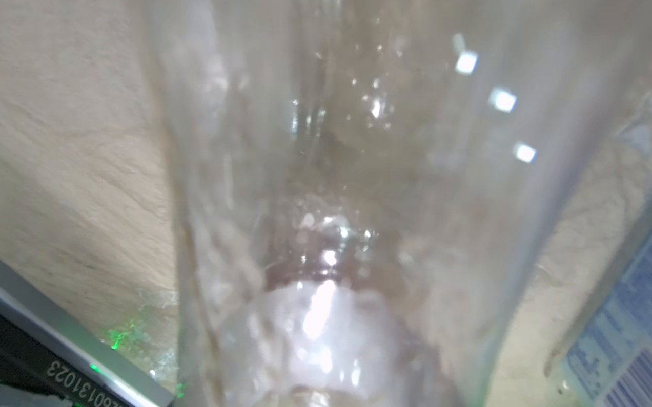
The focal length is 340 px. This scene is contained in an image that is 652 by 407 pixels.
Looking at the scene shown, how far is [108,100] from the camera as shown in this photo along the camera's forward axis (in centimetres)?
8.9

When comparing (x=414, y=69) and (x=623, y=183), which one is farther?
(x=623, y=183)

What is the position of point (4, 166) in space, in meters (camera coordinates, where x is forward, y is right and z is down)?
(0.098, -0.094, -0.010)

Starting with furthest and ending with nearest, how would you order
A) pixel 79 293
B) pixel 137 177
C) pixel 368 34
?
pixel 79 293 → pixel 137 177 → pixel 368 34

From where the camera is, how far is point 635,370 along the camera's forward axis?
105mm

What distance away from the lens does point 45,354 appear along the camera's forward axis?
13.9 cm

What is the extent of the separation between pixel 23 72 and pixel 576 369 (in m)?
0.193

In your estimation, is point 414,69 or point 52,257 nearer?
point 414,69

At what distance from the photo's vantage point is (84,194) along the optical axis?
10.3 centimetres

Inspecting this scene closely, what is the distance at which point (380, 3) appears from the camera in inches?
3.04

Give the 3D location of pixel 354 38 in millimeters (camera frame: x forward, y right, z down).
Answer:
(80, 7, -36)

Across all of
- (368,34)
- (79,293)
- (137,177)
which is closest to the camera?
(368,34)

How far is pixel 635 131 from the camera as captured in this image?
3.75 inches

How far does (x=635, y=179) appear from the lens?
103mm

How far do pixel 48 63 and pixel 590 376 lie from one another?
186 millimetres

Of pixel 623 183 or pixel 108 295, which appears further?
pixel 108 295

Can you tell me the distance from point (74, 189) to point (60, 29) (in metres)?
0.043

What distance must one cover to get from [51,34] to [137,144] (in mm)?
30

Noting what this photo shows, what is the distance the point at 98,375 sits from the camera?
5.90 inches

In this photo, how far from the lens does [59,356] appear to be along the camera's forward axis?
0.142 metres

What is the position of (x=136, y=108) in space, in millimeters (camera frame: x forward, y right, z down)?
(90, -50, -23)

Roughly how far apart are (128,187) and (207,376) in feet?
0.238

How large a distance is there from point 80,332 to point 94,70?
0.336ft
